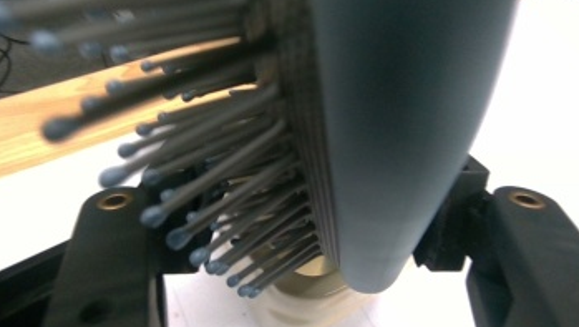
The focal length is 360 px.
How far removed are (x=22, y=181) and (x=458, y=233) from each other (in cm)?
26.4

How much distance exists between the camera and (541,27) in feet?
1.21

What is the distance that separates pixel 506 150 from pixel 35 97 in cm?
38.7

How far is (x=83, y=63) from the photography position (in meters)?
1.22

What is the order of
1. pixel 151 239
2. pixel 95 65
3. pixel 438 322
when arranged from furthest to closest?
1. pixel 95 65
2. pixel 438 322
3. pixel 151 239

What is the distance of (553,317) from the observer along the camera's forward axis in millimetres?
52

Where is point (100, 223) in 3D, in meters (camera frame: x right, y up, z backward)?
(-0.037, -0.012, -0.070)

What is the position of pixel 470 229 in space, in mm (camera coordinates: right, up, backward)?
(42, -15, -84)

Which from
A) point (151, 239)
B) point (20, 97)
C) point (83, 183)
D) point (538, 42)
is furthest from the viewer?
point (538, 42)

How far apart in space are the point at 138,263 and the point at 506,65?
37.1 centimetres

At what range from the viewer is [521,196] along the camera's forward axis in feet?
0.26

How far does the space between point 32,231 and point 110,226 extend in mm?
195

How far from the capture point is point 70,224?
0.726ft

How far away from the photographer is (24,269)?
6.6 centimetres

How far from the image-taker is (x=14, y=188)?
0.760 feet

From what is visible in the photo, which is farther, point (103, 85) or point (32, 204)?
point (103, 85)

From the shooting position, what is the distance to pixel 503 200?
0.252ft

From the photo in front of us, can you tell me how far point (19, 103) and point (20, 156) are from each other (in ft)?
0.19

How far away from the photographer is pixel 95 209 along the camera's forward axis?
0.07 meters

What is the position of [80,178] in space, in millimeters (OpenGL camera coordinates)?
(-142, -10, -239)

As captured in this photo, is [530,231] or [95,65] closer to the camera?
[530,231]

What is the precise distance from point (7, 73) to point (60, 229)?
4.231 ft

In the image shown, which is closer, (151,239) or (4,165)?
(151,239)
